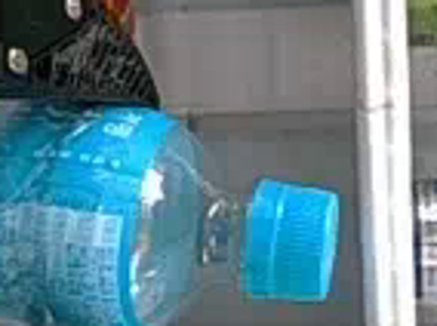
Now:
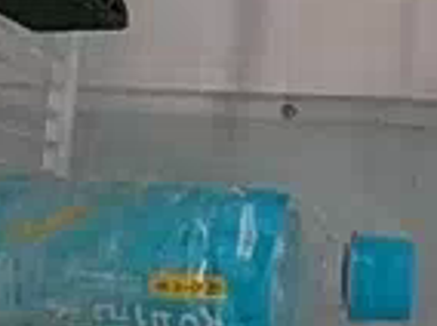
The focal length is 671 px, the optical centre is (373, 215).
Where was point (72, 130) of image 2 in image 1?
hidden
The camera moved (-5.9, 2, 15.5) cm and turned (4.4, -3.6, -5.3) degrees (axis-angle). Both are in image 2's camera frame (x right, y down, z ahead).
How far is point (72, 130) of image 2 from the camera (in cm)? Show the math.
Same point in image 1: hidden, so can't triangulate
Estimated depth ≈ 40.0 cm
